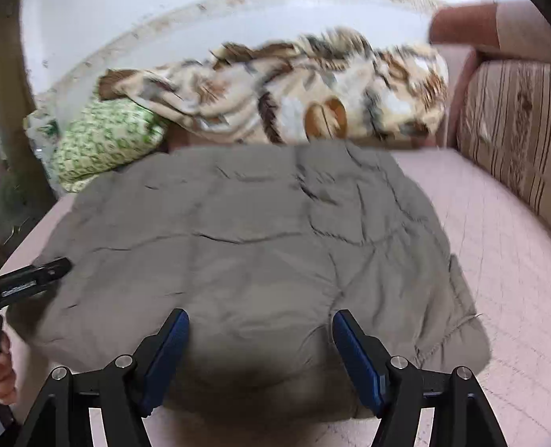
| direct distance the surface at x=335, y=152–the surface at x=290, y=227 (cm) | 14.5 |
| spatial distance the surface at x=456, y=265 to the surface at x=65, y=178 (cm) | 103.6 |
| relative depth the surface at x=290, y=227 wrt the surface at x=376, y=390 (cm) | 11.9 |
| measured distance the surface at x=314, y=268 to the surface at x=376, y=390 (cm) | 9.9 |
